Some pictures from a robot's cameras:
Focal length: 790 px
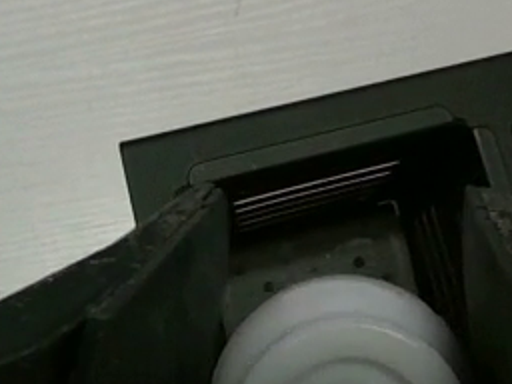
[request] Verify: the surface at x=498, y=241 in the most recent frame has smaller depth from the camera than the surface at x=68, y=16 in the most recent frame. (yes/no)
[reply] Yes
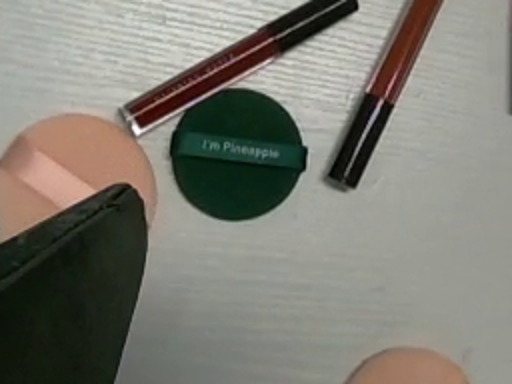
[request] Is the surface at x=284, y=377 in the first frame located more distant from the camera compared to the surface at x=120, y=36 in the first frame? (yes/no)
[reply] No
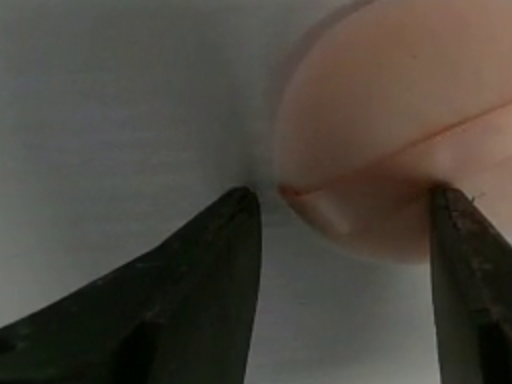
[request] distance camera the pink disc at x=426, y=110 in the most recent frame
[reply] Around 5.2 inches
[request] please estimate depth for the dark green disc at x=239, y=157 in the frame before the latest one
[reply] Around 12.3 inches
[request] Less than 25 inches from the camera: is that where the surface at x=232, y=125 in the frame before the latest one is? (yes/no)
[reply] Yes
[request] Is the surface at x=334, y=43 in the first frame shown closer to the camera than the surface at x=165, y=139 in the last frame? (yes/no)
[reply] No
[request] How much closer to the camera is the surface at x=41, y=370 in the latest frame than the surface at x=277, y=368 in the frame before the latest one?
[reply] 10.2 inches
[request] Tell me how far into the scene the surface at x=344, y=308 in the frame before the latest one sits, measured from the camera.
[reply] Around 12.9 inches
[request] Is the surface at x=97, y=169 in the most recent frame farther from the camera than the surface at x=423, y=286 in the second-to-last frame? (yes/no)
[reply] No
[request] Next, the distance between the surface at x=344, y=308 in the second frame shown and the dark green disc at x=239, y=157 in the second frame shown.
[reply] Around 3.1 inches
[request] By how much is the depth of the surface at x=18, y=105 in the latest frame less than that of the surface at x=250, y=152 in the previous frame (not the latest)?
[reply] 7.0 inches
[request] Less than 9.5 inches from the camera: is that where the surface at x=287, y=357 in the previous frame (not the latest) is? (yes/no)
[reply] No
